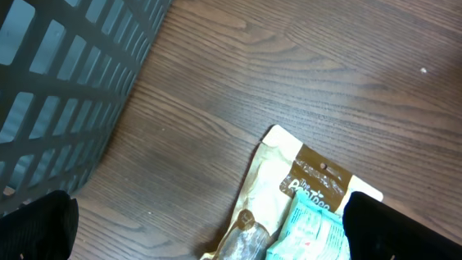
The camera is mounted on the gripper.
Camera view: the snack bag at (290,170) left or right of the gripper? right
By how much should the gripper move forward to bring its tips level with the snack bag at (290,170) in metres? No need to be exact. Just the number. 0.18
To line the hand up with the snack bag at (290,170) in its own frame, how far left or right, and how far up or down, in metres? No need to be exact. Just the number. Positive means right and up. [0.10, -0.12]
